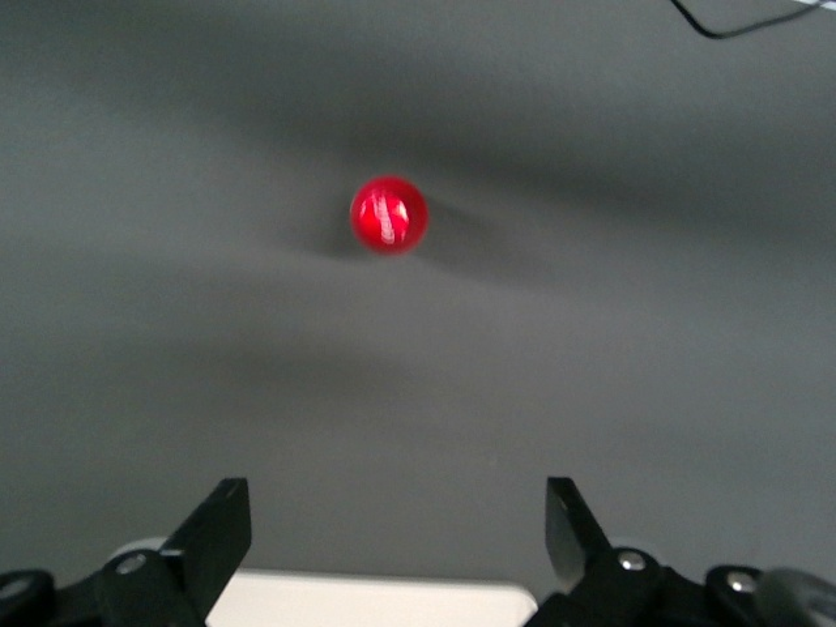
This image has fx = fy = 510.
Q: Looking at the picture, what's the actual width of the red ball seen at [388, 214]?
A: 1.7in.
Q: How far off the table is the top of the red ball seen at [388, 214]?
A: 5.9in.
